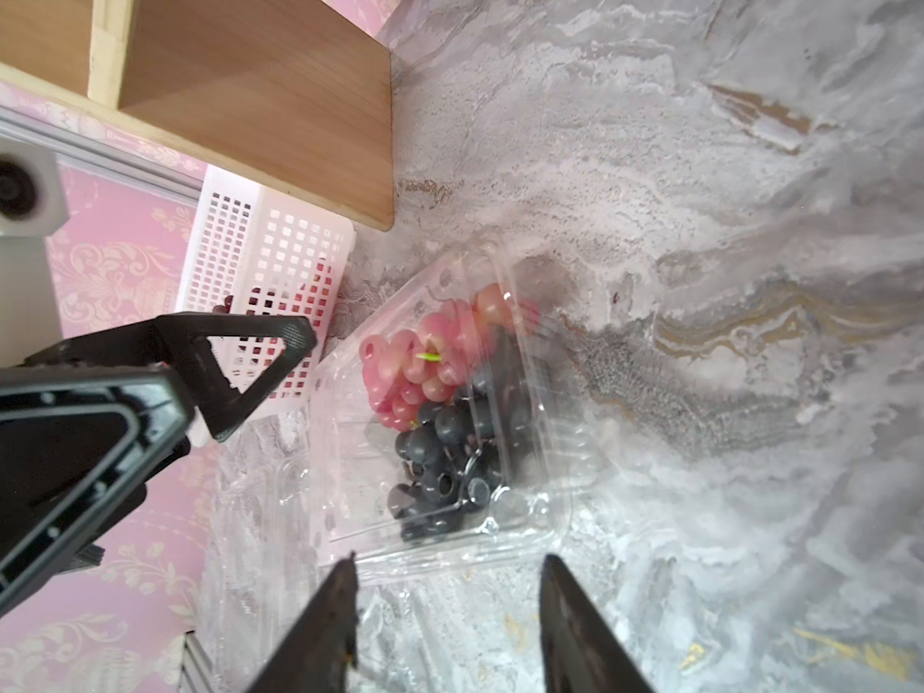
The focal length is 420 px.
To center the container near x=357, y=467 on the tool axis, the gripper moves 3.0 inches to the left and 6.5 inches down.
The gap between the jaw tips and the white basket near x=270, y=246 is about 12.8 inches.
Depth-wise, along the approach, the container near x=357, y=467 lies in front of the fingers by 8.5 inches.
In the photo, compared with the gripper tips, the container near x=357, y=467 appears higher.
